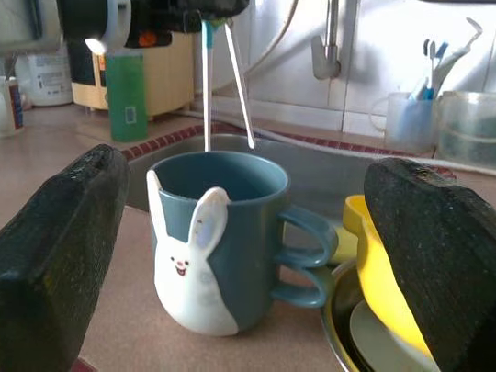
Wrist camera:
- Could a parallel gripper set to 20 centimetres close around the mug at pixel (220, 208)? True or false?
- True
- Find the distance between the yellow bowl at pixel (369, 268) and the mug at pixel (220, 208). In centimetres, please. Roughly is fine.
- Approximately 8 centimetres
